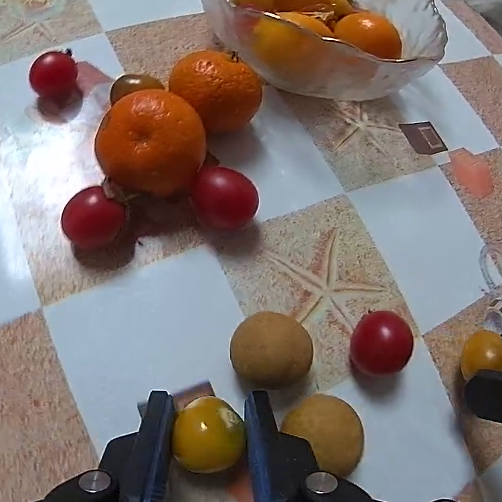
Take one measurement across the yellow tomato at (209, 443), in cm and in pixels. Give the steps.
Actual size: about 2.3 cm
Endpoints: (209, 395), (209, 474)
Size in pixels = 474 - 395 = 79 px
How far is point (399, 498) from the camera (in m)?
0.127
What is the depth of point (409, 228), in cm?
16.0
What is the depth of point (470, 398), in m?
0.123
